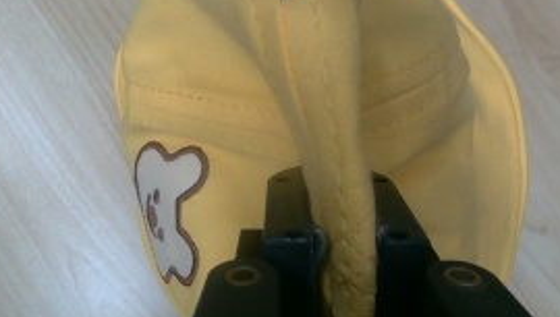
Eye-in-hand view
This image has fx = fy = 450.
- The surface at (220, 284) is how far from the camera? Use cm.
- The camera is 6.9 cm from the surface at (220, 284).
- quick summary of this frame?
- A black gripper is pinching a yellow fabric hat with a cartoon animal patch, above a pale wood-look surface.
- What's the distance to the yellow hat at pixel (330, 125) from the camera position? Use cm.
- About 8.4 cm.
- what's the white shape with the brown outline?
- It's a cartoon animal patch, probably a bear or dog.
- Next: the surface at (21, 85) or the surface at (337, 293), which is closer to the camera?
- The surface at (337, 293).
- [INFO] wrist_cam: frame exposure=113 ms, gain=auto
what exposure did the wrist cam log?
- The logged exposure was 113 ms.
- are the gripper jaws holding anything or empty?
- holding yellow fabric
